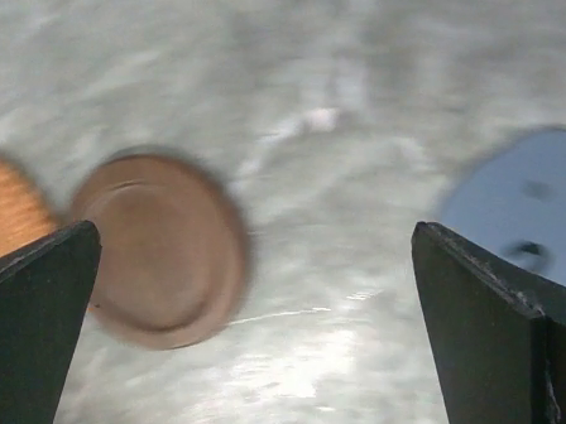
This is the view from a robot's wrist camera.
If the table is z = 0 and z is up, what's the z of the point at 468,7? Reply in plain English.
It's 0 mm up.
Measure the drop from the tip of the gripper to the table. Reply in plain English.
The drop is 82 mm.
